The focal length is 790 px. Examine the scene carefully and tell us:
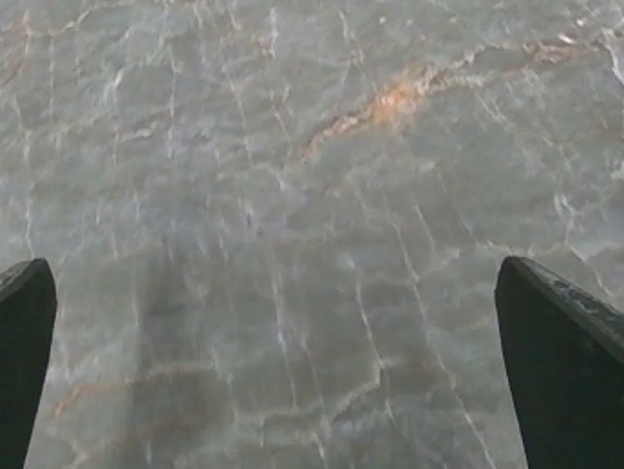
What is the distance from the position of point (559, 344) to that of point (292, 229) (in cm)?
10.1

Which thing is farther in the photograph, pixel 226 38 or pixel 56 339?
pixel 226 38

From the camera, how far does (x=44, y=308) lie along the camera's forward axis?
5.59 inches

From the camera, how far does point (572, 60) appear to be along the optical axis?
21.7cm

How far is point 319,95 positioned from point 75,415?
106mm

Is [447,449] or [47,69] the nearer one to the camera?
[447,449]

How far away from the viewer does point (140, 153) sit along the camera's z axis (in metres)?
0.217

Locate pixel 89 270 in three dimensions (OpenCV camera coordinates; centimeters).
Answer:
(-5.9, 0.9, 20.8)

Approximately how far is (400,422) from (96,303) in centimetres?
8.3

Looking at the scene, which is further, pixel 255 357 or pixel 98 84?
pixel 98 84

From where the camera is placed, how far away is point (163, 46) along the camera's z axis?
0.743ft

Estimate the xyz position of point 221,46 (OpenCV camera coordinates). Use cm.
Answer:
(-2.7, -5.5, 22.5)

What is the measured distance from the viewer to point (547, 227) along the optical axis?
0.204 m

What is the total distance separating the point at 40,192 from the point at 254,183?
0.060 m

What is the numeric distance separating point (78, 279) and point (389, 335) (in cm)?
8.3

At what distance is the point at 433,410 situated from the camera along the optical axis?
0.632 ft

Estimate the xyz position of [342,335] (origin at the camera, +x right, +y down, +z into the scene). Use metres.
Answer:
(0.007, 0.025, 0.199)

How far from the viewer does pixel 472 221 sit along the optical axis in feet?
0.674

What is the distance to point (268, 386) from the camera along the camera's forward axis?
7.74 inches

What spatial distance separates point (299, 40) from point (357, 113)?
29 mm

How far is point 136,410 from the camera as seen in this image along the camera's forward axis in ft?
0.645
